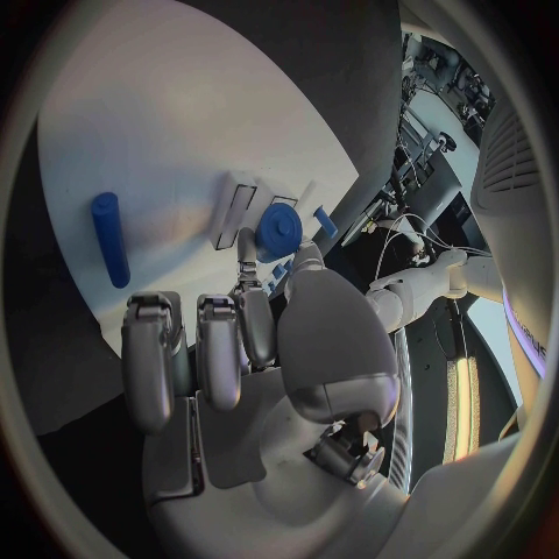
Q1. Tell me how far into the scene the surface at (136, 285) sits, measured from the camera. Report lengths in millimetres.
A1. 100 mm

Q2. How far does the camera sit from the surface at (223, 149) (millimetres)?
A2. 82 mm

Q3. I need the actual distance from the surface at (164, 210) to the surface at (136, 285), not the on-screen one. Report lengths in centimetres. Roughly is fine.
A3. 6 cm

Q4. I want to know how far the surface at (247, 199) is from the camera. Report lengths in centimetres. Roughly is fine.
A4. 11 cm

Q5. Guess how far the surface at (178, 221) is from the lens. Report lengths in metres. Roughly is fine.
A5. 0.10 m

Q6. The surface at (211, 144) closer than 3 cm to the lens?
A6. no

